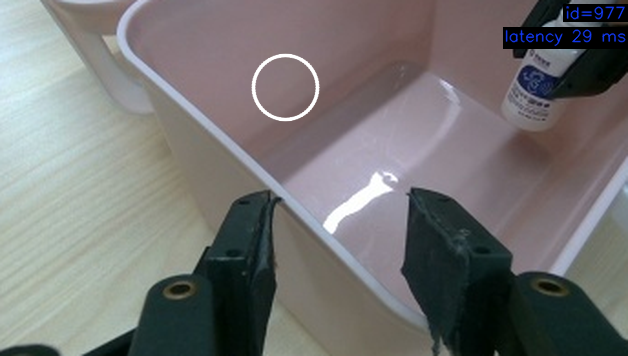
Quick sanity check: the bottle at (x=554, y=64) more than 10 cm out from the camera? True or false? True.
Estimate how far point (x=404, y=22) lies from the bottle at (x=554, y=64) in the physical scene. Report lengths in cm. 11.9
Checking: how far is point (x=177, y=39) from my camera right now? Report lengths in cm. 16.3
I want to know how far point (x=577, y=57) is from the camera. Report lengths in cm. 18.9
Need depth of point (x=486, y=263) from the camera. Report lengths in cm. 6.9
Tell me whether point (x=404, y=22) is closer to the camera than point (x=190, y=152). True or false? False.
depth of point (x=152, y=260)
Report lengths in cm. 22.1
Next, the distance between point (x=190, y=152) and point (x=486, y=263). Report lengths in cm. 11.8
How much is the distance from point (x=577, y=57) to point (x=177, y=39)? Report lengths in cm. 18.2
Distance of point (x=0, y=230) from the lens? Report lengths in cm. 22.7
